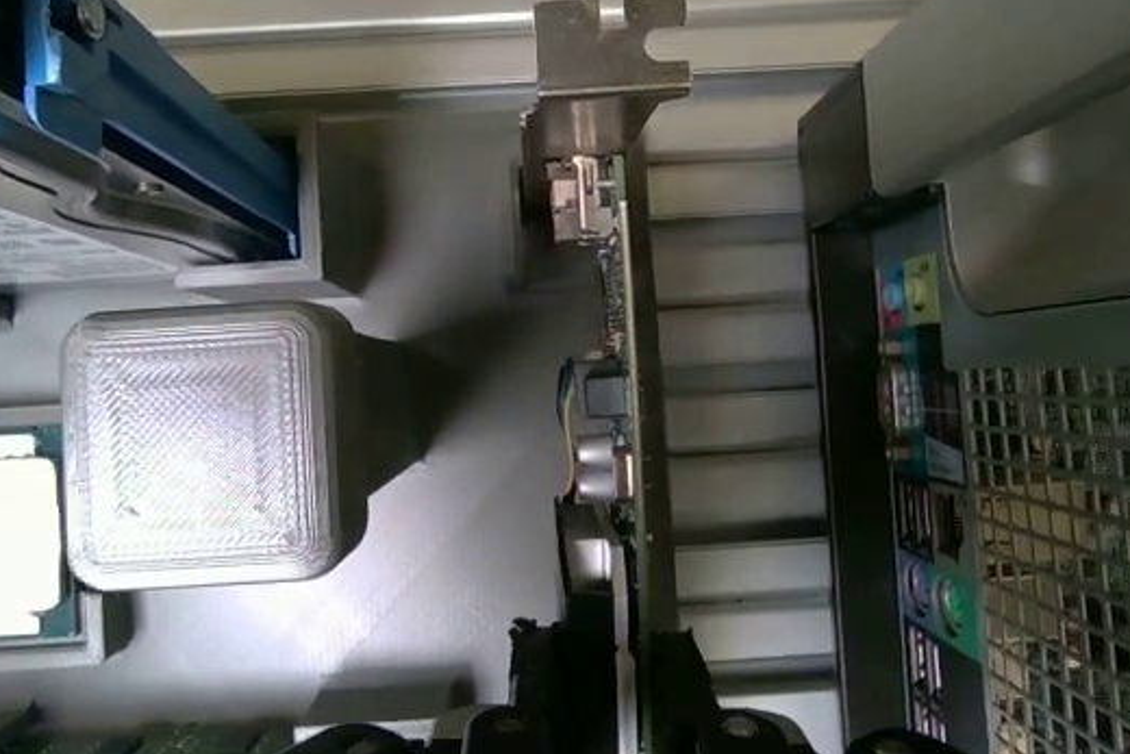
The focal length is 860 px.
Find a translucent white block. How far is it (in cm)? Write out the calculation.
Position in the image: (201, 442)
Edges: (212, 307), (227, 582)
Size in the image = sqrt((227 - 212)^2 + (582 - 307)^2) = 275 px
Actual size ≈ 2.8 cm
Distance from the camera = focal length * actual size / size in the image = 860 * 2.8 / 275 = 8.8 cm
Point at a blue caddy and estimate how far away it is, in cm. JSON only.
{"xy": [124, 83], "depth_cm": 11.5}
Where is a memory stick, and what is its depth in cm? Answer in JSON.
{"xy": [81, 750], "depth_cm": 21.0}
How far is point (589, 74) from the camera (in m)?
0.126
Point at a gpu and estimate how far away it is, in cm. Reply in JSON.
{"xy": [620, 366], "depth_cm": 14.9}
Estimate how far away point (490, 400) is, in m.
0.225
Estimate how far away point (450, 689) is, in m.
0.220
